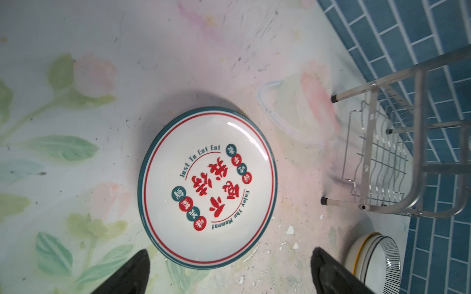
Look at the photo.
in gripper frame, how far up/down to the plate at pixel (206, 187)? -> down 2.0 inches
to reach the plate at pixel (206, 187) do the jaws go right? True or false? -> false
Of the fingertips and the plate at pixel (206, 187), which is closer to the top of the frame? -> the plate at pixel (206, 187)
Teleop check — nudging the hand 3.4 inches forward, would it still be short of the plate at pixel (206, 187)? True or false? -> true
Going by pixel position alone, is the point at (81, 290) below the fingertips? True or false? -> true
